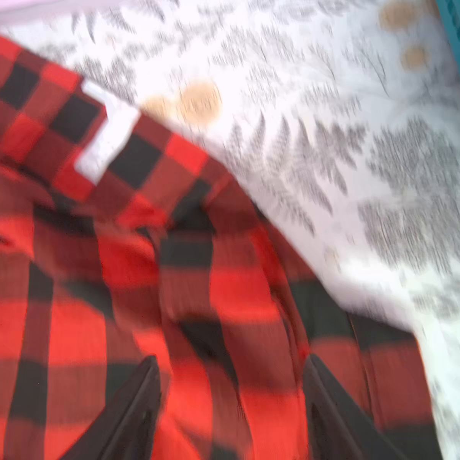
Q1. Which half of the picture would contain the part of the shirt seen at (122, 272), left or right, after a flip that keeps the top and bottom edges where they are?
A1. Right

Q2. If the shirt seen at (122, 272) is the target, which direction of camera turn would correct the aim, left or right?
A2. Left

